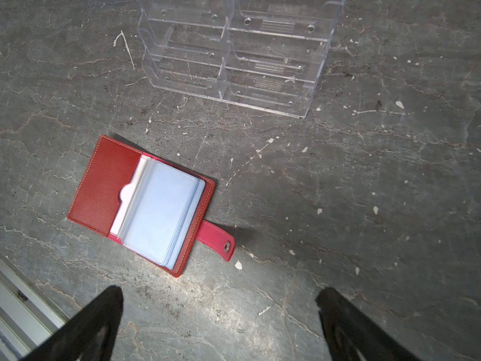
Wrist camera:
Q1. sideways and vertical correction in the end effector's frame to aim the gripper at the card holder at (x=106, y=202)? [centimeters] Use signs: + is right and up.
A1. (-13.6, -4.4)

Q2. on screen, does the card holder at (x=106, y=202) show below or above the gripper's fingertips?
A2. above

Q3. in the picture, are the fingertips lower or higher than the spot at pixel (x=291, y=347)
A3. higher

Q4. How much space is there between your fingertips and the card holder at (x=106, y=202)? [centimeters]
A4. 20.4

